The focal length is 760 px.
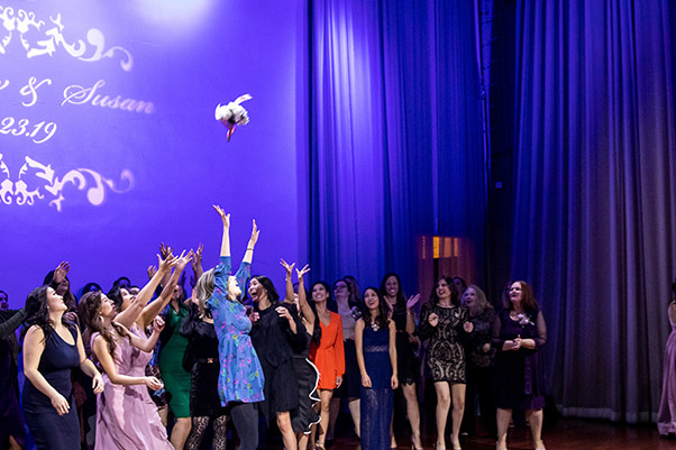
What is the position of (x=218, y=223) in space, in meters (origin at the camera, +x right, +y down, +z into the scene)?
(-1.22, -0.01, 7.74)

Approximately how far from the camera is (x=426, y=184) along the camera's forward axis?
986 centimetres

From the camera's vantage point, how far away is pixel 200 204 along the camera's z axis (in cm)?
761

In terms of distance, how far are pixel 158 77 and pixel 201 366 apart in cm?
326

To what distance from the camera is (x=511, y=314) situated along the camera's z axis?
22.3 ft

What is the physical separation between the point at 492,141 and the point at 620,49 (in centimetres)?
213

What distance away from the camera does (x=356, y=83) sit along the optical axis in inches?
364

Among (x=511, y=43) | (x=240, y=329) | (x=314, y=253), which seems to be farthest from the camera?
(x=511, y=43)

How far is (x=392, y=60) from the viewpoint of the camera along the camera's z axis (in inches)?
379

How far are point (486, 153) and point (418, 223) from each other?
1751 millimetres

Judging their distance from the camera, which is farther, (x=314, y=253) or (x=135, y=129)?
(x=314, y=253)

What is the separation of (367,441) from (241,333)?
2.19 meters

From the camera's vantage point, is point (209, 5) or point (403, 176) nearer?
point (209, 5)

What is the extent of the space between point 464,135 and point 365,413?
199 inches

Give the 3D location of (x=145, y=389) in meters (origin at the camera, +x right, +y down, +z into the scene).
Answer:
(-1.26, 1.08, 4.90)

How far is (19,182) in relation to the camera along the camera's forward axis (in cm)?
646

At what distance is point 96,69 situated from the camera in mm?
7075

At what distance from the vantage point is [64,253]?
6.66 meters

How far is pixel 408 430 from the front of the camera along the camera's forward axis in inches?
325

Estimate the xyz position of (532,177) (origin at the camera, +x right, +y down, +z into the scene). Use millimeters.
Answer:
(2471, -594, 9789)

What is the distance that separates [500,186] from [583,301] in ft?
6.95

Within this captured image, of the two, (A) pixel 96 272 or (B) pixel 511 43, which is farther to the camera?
(B) pixel 511 43

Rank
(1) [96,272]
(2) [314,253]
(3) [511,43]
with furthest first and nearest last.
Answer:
(3) [511,43] > (2) [314,253] > (1) [96,272]
